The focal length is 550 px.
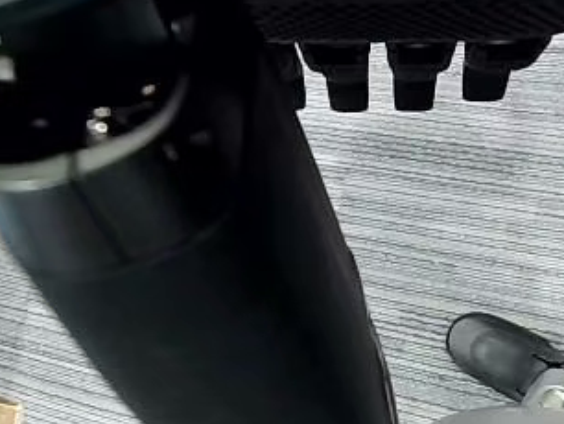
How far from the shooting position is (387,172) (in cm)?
65.3

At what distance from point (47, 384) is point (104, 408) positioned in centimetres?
9.1

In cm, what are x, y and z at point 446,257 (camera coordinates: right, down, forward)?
(18.7, 5.1, 61.1)

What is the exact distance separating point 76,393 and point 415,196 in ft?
1.642

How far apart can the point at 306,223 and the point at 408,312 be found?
1.880 feet

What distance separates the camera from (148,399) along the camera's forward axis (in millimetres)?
79

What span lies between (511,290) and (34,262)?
0.589 meters

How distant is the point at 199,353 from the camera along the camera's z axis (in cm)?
7.3

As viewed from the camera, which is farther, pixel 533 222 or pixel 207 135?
pixel 533 222

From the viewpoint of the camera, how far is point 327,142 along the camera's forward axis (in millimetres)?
690

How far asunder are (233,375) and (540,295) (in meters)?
0.570

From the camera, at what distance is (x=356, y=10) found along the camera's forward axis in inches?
2.81

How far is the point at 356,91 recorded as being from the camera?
147mm

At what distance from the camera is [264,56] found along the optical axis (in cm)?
7.1

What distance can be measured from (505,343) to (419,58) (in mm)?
507

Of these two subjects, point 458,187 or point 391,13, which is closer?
point 391,13

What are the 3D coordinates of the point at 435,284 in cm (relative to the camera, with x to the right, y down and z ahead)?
(17.4, 8.3, 61.1)

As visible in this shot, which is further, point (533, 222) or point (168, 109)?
point (533, 222)

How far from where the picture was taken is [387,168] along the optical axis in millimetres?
654

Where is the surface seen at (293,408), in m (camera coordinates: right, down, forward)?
(0.002, 0.029, 0.084)

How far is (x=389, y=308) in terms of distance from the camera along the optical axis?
2.061 feet
